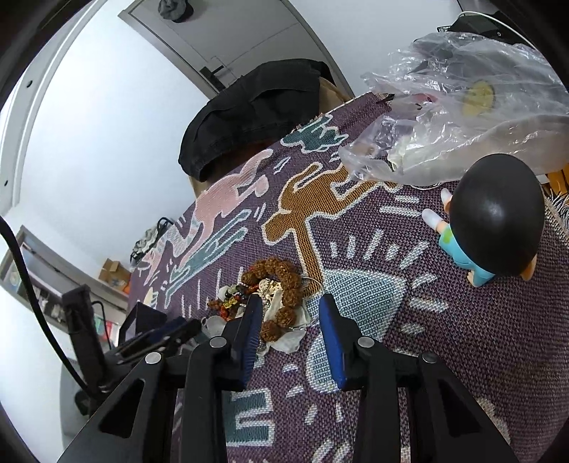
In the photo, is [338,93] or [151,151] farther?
[151,151]

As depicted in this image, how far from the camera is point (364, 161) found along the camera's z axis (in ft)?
0.625

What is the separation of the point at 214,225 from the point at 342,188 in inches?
9.67

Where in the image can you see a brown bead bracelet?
(284, 285)

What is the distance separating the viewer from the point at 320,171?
285 millimetres

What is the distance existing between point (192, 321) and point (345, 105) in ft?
1.353

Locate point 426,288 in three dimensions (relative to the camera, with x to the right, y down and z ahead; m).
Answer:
(0.102, 0.032, 0.135)

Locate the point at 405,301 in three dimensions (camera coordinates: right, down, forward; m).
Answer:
(0.087, 0.041, 0.141)

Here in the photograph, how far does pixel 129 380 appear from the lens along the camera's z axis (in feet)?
0.163

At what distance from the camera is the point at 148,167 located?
143.3cm

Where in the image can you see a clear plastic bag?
(458, 117)

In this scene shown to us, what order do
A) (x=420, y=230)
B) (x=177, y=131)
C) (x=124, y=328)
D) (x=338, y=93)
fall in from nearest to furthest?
1. (x=420, y=230)
2. (x=124, y=328)
3. (x=338, y=93)
4. (x=177, y=131)

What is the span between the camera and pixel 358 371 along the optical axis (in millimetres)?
63

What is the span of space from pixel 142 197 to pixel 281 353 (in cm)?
197.4

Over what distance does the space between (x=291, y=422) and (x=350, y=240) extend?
170 mm

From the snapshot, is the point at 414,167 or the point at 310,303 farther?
the point at 310,303

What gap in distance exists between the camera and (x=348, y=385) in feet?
0.200

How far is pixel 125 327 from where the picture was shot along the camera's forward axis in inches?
12.16

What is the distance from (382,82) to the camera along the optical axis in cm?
18.2
